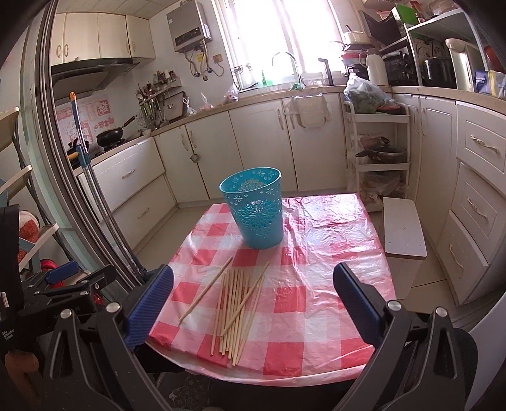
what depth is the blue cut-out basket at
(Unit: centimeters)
Approximately 36.4 cm

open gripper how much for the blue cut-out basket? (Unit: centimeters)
Approximately 10.9 cm

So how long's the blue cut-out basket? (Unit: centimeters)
Approximately 19.1 cm

